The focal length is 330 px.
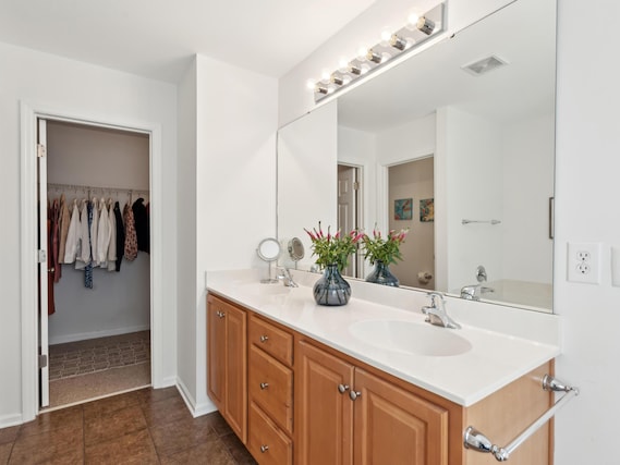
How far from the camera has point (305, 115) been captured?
230 cm

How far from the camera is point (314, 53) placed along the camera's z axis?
7.23 feet

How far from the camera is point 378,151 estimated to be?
180cm

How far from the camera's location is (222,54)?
2.26 metres

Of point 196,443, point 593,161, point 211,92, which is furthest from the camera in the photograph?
point 211,92

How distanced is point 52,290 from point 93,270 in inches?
17.9

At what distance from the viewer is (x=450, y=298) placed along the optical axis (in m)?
1.39

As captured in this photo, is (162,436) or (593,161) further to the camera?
(162,436)

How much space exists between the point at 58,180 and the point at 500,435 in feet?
14.1

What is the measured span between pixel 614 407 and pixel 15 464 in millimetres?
2668

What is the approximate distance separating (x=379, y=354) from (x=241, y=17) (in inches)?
74.1

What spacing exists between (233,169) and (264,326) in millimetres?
1263

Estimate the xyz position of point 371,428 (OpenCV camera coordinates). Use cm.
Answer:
(18, 59, 100)

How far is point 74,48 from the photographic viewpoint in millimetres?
2199

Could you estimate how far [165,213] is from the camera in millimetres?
2650

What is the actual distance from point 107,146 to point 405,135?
357cm

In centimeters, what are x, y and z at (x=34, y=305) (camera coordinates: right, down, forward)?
(-181, 48, 221)

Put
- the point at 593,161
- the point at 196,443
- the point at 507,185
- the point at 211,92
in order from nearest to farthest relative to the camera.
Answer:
the point at 593,161 < the point at 507,185 < the point at 196,443 < the point at 211,92

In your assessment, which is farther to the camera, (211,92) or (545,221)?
(211,92)

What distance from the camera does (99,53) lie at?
2.26 meters

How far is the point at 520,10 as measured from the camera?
118 cm

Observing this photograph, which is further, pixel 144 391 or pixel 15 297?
pixel 144 391

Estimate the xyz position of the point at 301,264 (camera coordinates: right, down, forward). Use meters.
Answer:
(-0.06, 0.23, 2.39)
